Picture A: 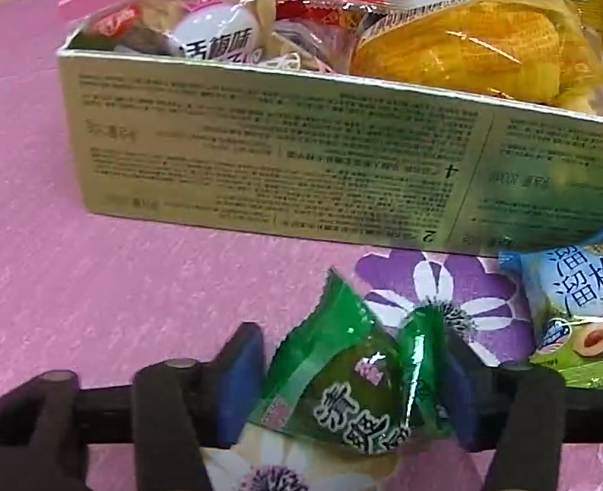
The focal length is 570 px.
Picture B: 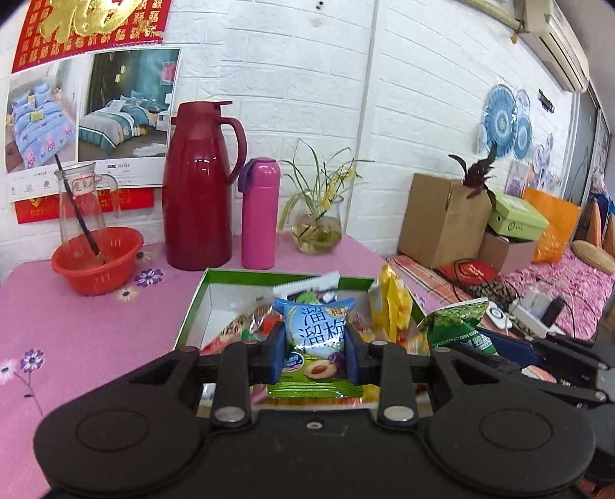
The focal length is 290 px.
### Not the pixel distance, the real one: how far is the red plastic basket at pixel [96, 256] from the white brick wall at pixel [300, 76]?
54.7 centimetres

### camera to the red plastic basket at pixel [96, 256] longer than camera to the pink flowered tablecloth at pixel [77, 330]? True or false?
true

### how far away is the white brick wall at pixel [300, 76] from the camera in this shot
52.8 centimetres

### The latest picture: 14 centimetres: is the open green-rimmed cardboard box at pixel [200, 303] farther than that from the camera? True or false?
true

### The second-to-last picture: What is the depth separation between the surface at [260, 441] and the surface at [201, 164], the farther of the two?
3.1 centimetres

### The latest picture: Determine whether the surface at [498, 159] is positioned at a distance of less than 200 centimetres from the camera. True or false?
true

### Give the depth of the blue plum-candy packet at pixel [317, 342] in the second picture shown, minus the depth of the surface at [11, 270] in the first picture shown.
-5.5 centimetres

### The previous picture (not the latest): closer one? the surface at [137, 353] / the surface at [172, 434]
the surface at [172, 434]

